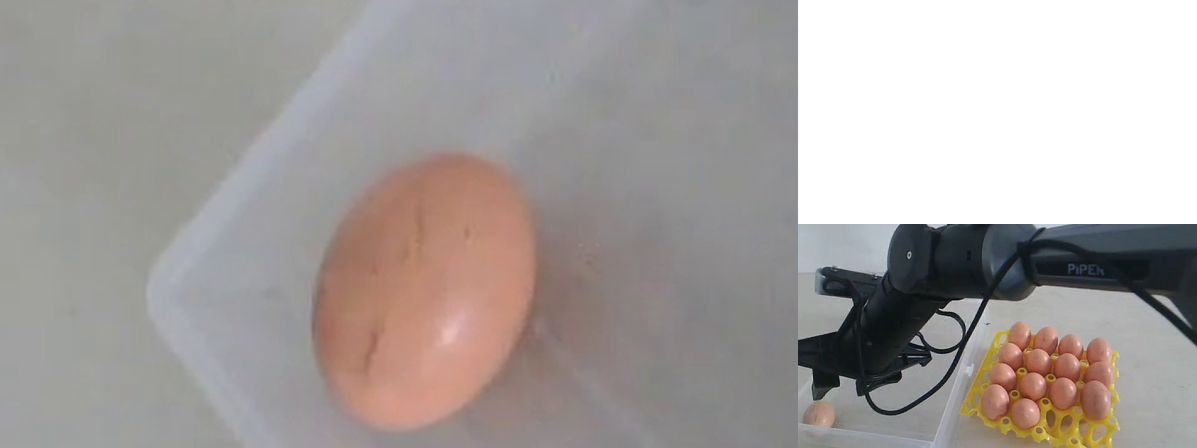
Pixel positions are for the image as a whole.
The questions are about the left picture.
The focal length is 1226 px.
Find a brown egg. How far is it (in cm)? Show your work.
Location: (422, 295)
Endpoints: (390, 428), (460, 154)
Size in pixels = √((460 - 390)² + (428 - 154)²) = 283 px
Actual size ≈ 5.5 cm
Distance from the camera = focal length · actual size / size in pixels = 1226 · 5.5 / 283 = 23.8 cm
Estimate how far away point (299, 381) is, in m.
0.30
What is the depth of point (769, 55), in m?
0.25
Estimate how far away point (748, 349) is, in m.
0.24
